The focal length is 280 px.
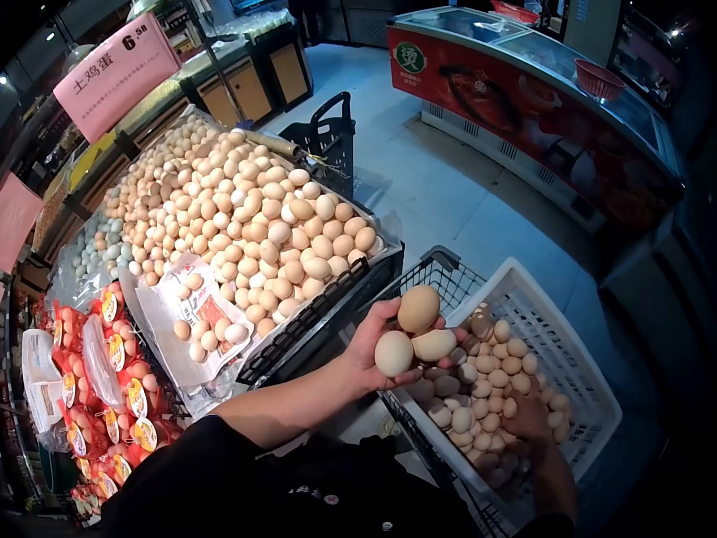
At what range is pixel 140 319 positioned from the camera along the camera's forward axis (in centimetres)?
55.3

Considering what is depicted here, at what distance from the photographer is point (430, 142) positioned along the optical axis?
174.0cm

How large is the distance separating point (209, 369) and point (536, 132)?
5.588 feet

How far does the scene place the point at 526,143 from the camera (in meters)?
1.235

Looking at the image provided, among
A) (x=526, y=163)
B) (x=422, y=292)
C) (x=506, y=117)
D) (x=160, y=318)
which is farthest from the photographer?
(x=526, y=163)

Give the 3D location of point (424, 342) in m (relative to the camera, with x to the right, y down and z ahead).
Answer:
(0.072, 0.080, 0.286)

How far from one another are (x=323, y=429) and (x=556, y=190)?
1868 millimetres

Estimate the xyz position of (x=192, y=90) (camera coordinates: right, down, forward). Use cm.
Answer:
(-112.7, -123.1, 134.3)

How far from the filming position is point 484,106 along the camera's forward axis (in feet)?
4.082

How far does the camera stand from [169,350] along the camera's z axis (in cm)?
53.4

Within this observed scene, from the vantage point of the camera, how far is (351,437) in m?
1.025

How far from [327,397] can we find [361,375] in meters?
0.047

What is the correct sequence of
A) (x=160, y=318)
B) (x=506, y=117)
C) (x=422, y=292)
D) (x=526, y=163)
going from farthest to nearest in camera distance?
(x=526, y=163) → (x=506, y=117) → (x=160, y=318) → (x=422, y=292)

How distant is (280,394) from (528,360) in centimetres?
54.6

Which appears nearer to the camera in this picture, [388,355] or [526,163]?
[388,355]

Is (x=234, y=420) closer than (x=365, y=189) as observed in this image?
Yes

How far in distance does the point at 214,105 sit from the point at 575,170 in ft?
7.674

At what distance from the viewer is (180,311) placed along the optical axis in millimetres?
634

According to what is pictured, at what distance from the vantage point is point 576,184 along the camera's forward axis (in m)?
1.168

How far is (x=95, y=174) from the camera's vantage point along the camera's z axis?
42.19 inches

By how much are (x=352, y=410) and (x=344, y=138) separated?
48.55 inches

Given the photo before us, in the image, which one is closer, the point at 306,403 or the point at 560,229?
the point at 306,403

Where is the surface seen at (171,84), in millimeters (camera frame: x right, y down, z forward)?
(-1303, -1311, 1284)
